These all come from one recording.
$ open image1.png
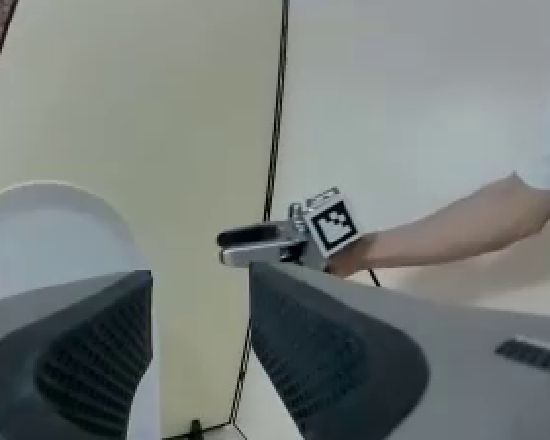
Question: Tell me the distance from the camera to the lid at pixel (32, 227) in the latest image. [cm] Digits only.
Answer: 37.9

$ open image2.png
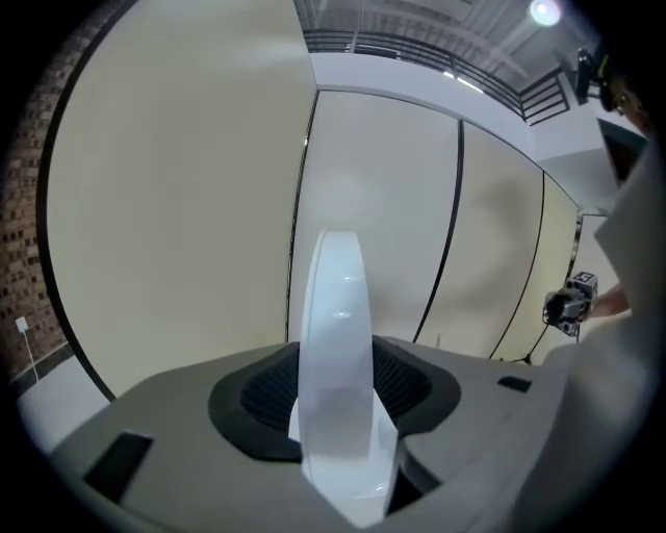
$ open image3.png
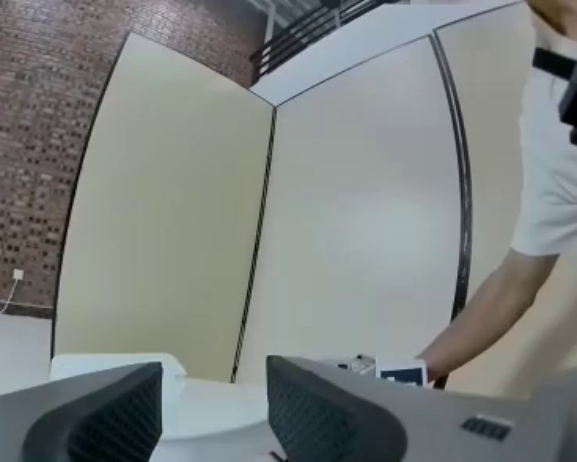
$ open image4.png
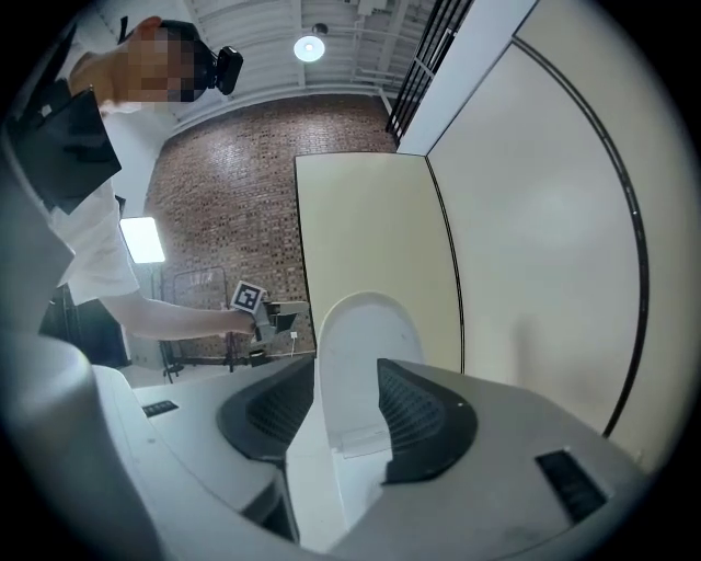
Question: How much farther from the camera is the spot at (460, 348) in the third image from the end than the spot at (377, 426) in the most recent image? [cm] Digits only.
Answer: 50.6

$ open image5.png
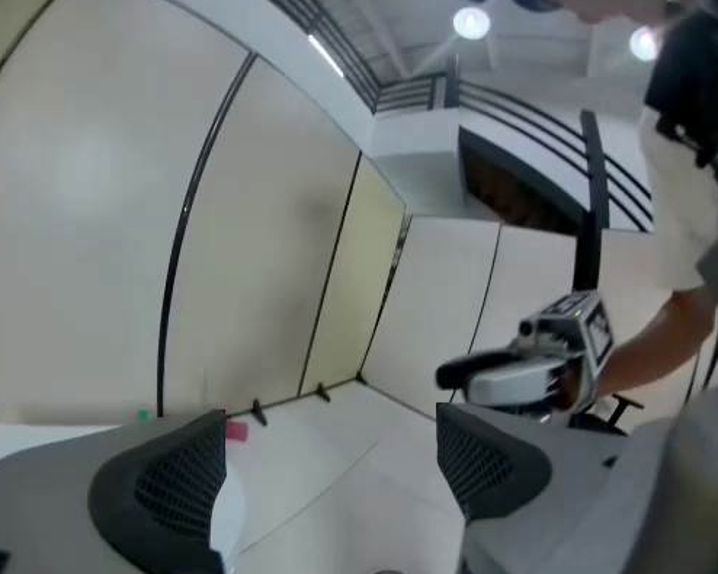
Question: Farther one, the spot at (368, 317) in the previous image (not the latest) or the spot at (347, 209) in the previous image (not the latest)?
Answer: spot at (347, 209) in the previous image (not the latest)

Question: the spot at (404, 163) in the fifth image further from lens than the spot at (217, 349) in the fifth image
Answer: yes

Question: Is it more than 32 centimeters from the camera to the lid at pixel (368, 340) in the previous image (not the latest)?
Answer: yes

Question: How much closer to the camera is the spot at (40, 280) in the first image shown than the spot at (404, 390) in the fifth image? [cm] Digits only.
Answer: 150.4

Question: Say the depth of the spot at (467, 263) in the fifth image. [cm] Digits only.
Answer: 193.1

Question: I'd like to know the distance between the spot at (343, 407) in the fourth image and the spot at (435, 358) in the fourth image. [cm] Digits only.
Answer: 67.7

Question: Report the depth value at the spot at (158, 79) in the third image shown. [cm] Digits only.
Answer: 84.3

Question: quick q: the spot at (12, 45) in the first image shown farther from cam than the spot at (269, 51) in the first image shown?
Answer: no

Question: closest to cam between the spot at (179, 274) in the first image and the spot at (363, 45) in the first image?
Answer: spot at (363, 45) in the first image

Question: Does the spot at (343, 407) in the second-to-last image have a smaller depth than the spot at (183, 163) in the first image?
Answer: yes

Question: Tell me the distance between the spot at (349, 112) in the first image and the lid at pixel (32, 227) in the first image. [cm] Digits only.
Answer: 78.0

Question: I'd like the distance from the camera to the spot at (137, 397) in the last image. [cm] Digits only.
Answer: 56.6

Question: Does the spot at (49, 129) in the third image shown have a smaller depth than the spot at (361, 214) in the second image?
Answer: no

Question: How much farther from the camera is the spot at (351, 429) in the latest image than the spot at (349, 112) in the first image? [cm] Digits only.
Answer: 47.5

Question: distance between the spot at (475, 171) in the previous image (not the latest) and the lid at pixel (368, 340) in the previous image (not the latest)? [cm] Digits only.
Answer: 92.0

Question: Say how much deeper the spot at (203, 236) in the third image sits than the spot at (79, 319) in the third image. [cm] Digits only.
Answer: 40.7

